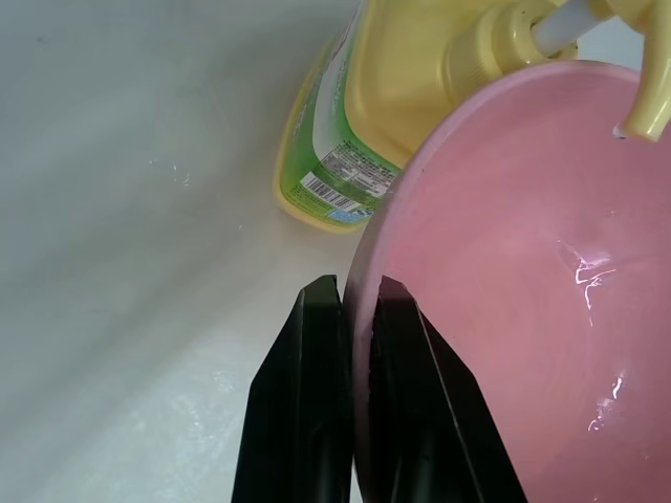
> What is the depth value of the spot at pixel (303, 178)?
7.7 inches
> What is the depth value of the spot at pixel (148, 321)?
8.5 inches
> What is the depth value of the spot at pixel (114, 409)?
8.1 inches
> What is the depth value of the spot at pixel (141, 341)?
8.4 inches
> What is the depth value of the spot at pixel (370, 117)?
5.5 inches
